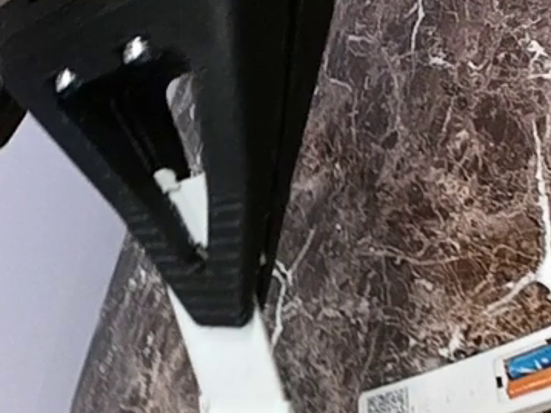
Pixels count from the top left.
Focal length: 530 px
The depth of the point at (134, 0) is 8.4cm.
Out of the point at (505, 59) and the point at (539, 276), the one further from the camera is the point at (505, 59).
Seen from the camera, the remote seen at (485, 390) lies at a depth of 24.1cm.
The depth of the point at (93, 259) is 73.4cm.
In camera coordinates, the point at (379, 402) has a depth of 28.4cm.
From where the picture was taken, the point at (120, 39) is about 9.0cm away.
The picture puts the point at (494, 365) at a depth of 24.6cm.
